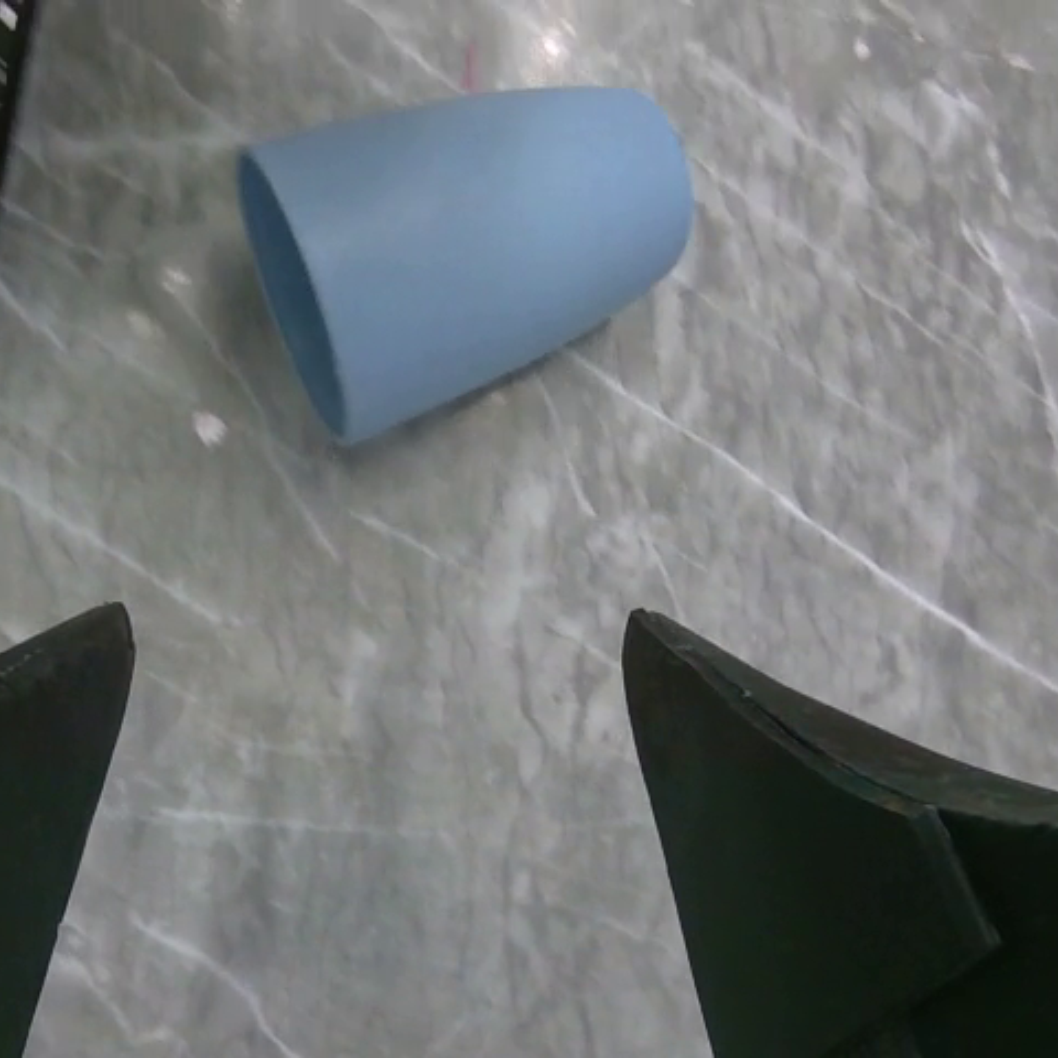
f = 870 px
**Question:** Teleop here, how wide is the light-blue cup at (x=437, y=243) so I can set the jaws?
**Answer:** About 6.7 centimetres, judging by the image.

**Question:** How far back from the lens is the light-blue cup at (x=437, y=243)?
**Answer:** Around 19.7 centimetres.

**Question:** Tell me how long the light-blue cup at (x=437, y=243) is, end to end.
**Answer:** Around 11.8 centimetres long.

